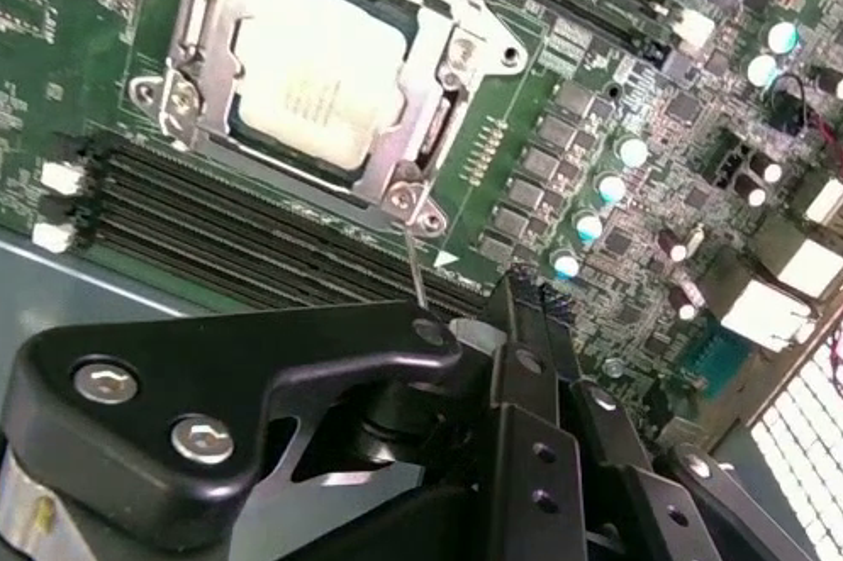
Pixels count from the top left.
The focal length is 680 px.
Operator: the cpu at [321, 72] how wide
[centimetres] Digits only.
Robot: 4.8
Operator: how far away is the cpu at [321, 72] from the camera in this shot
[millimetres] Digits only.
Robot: 189
